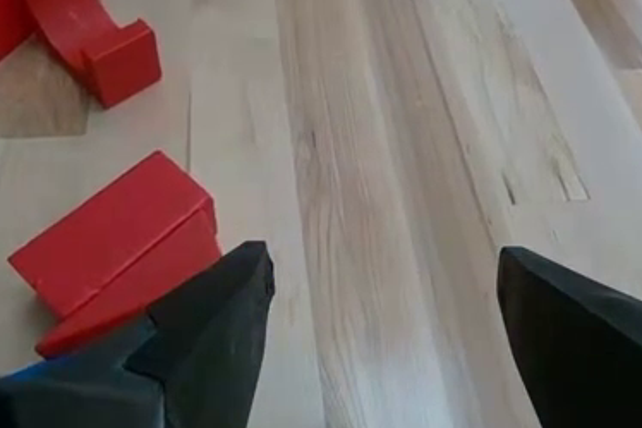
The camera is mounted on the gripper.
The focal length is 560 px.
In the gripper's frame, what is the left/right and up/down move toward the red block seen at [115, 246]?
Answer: Go 8 cm left and 3 cm down.
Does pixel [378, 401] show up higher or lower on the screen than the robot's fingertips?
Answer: Pixel [378, 401] is lower in the photo.
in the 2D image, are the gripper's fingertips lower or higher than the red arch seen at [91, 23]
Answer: In the 2D image, the gripper's fingertips appear lower than the red arch seen at [91, 23].
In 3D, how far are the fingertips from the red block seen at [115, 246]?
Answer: 11 cm.
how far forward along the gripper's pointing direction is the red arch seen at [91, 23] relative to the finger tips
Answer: About 16 cm.
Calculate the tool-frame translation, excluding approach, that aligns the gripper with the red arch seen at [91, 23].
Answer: The gripper should go 12 cm left and 3 cm up.
